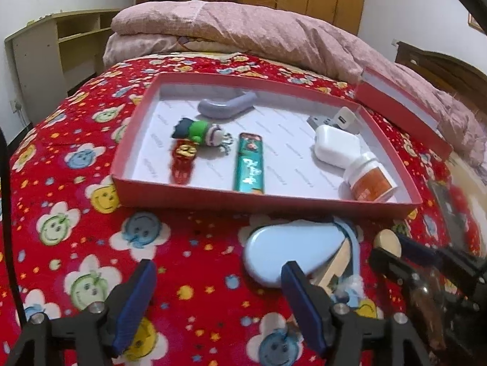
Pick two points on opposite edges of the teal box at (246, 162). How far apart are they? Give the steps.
Actual size ≈ 2.2 cm
Opposite edges: (236, 162), (263, 164)
Apparent size = sqrt((263 - 236)^2 + (164 - 162)^2) = 27 px
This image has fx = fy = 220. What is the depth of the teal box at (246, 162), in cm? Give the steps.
Depth = focal length * actual size / apparent size = 220 * 2.2 / 27 = 17.9 cm
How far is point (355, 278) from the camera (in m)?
0.122
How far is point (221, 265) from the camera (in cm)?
13.9
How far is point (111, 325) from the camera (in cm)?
6.6
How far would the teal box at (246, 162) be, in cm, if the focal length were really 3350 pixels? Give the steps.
Depth = focal length * actual size / apparent size = 3350 * 2.2 / 27 = 273.0 cm
